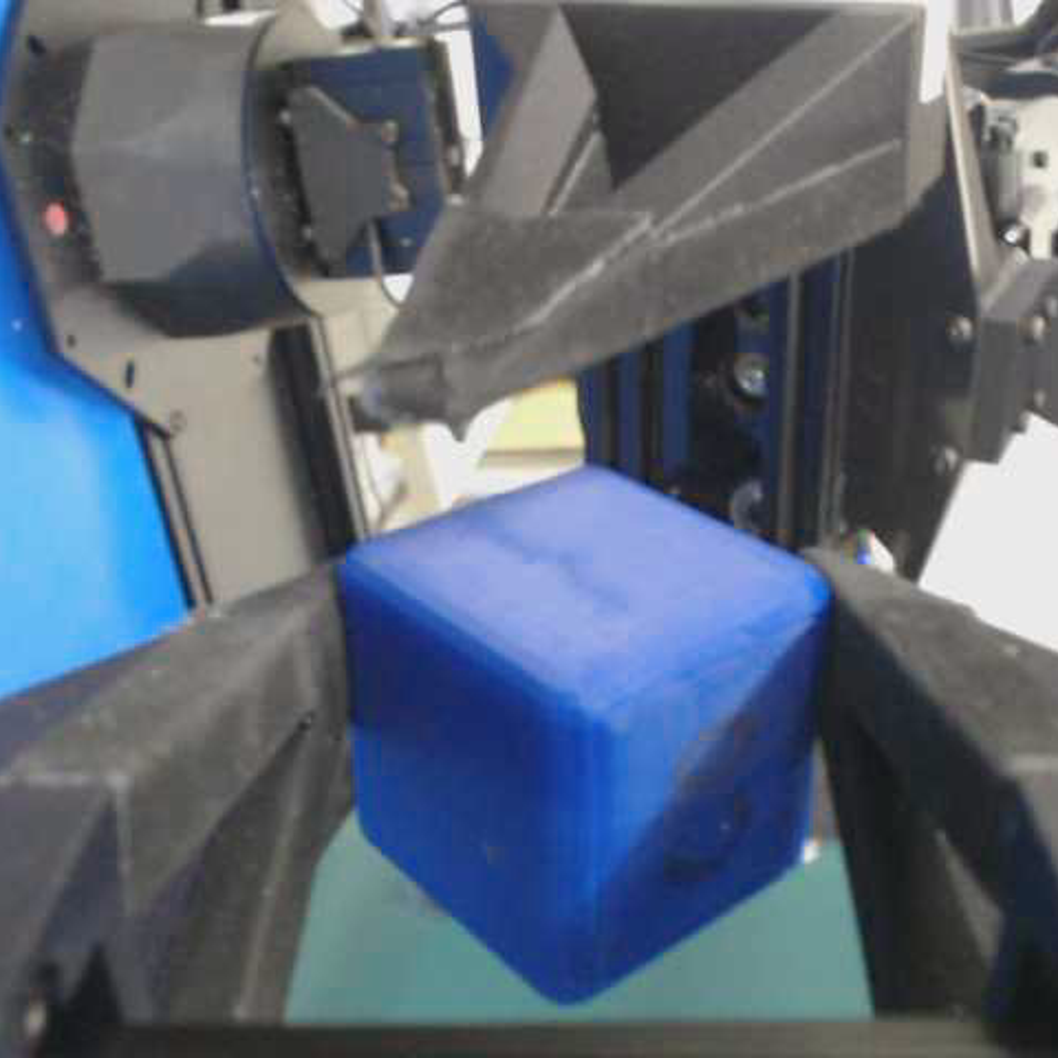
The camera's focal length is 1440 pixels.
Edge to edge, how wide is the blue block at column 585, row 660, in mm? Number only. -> 50
